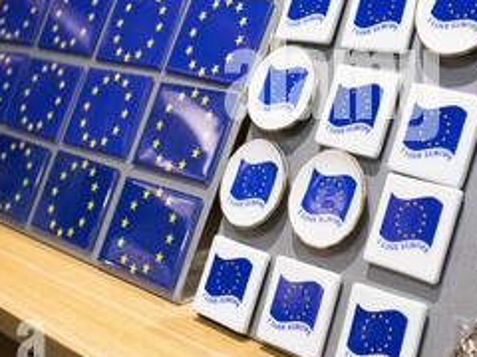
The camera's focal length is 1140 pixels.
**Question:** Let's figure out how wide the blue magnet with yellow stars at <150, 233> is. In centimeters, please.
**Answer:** It's about 5.3 cm across.

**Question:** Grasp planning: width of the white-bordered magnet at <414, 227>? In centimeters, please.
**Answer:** Just about 4.4 cm.

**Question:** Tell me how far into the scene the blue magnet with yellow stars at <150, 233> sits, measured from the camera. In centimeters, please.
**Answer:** Depth: 64.1 cm.

